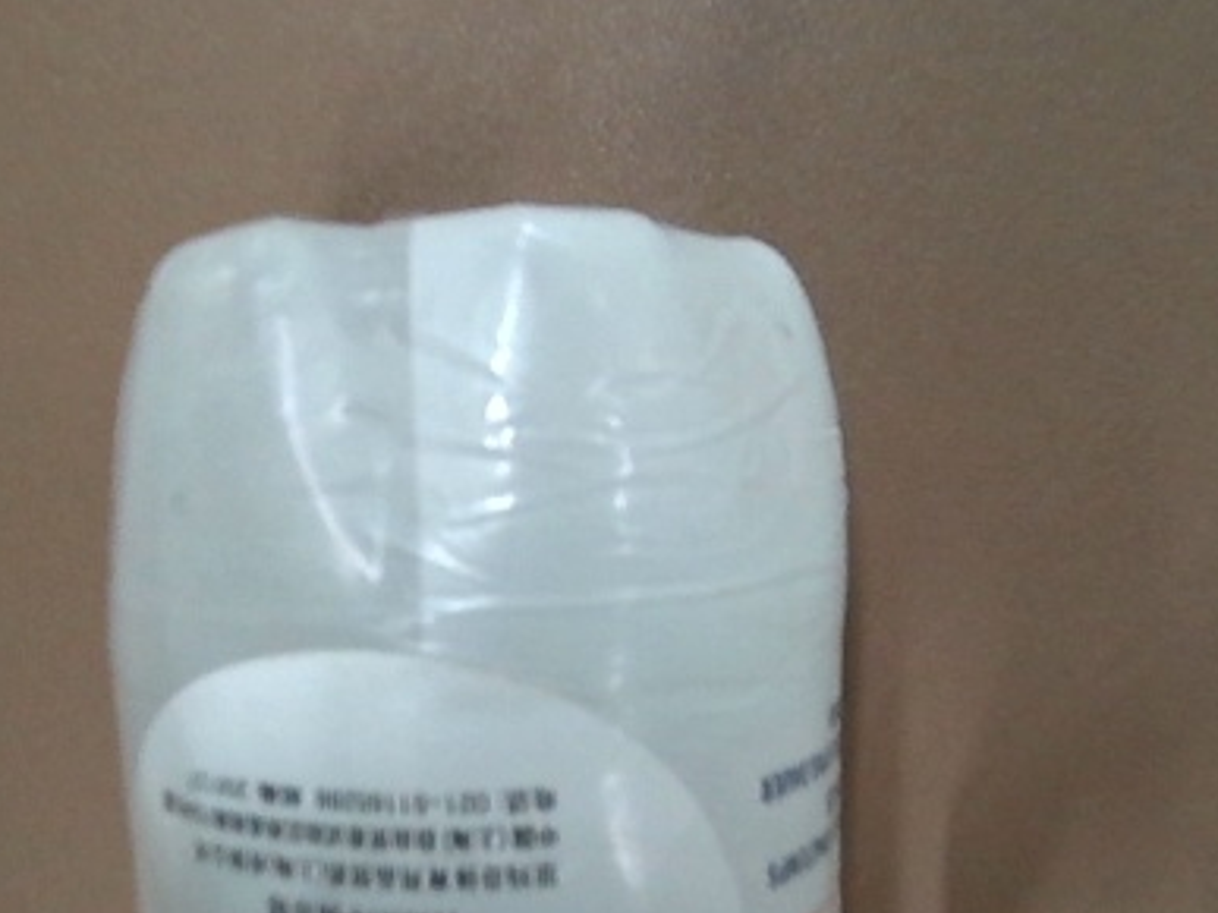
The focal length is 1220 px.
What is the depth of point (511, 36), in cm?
15.8
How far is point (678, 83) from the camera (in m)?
0.16
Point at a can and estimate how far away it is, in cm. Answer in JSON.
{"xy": [483, 785], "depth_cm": 10.0}
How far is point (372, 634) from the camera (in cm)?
10.0
